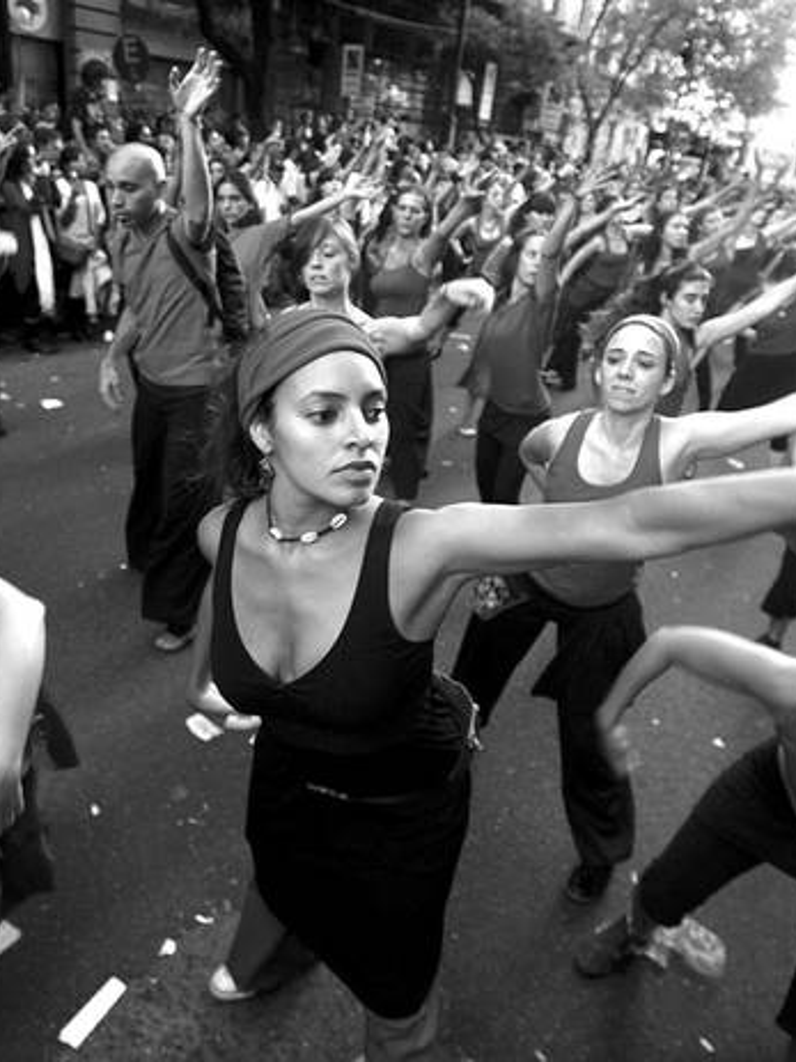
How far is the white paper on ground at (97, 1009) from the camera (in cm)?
256.2
